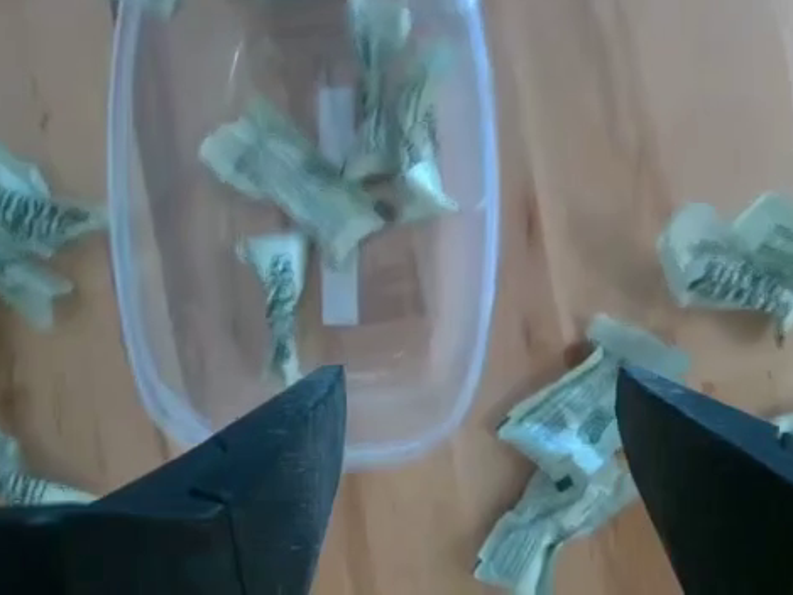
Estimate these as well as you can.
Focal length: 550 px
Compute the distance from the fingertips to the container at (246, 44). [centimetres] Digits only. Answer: 14.8
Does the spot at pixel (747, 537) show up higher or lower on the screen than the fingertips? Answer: lower
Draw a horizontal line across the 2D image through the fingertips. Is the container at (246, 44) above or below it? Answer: above
